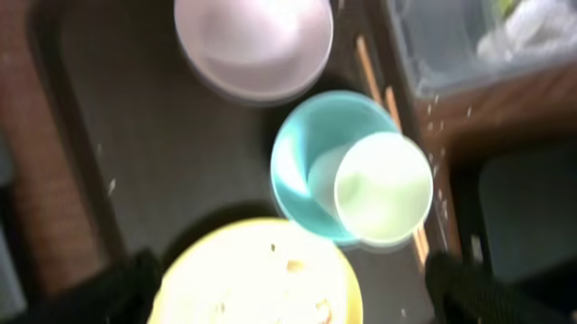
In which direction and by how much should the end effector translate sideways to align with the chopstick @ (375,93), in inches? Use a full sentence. Laterally, the chopstick @ (375,93) lies away from the gripper tips by 3.3 in to the right.
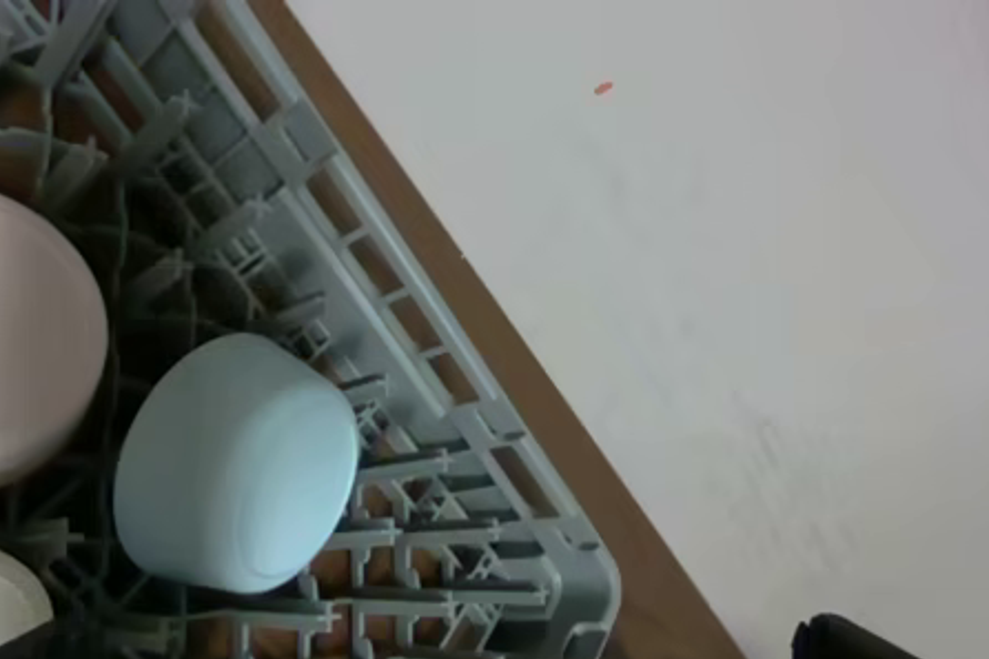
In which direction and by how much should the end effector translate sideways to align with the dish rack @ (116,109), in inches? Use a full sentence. Laterally, the dish rack @ (116,109) lies away from the gripper tips by 6.9 in to the left.
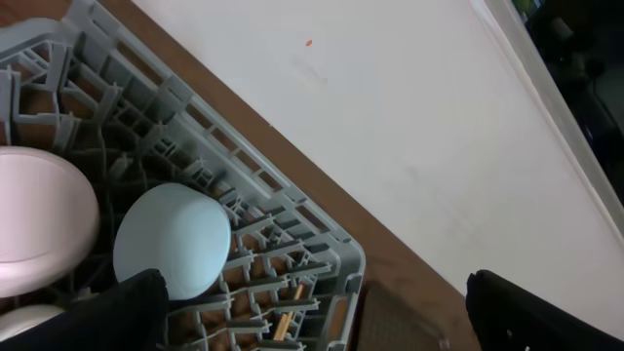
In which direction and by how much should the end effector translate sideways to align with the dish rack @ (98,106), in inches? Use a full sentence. Laterally, the dish rack @ (98,106) lies away from the gripper tips by 9.2 in to the left.
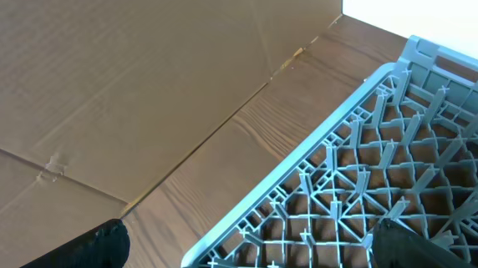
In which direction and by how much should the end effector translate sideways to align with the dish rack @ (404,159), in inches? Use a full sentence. Laterally, the dish rack @ (404,159) lies away from the gripper tips by 9.4 in to the right.
